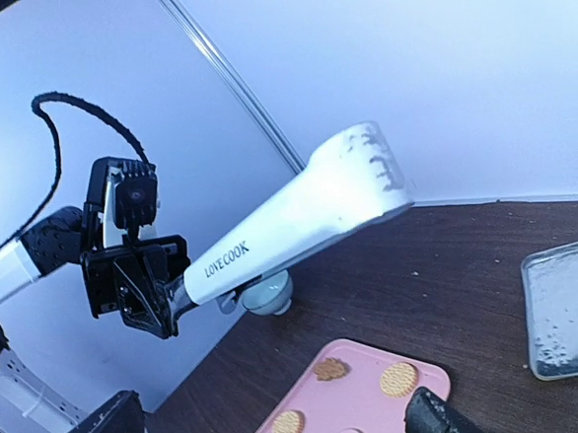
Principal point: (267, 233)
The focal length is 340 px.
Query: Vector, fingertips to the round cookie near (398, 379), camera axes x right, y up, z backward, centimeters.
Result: [16.1, -12.6, -27.3]
